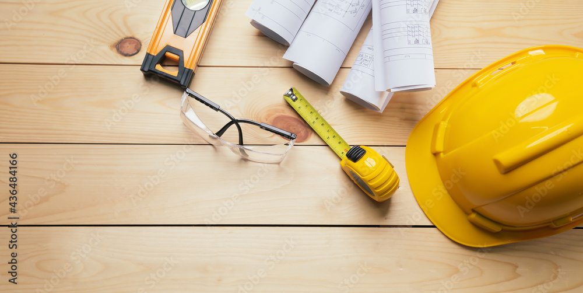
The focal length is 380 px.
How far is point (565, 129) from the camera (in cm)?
37.2
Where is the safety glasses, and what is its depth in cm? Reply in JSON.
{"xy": [239, 147], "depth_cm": 46.9}
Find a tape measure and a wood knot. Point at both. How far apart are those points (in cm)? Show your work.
Tape measure: pixel (350, 157), depth ≈ 44.7 cm
Wood knot: pixel (293, 126), depth ≈ 50.1 cm
Gap across the image ≈ 7.7 cm
Depth gap = 50.1 − 44.7 = 5.4 cm
Total distance = √(gap across the image² + depth gap²) = √(7.7² + 5.4²) = 9.4 cm
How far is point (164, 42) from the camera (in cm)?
48.8
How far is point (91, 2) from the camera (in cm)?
51.3
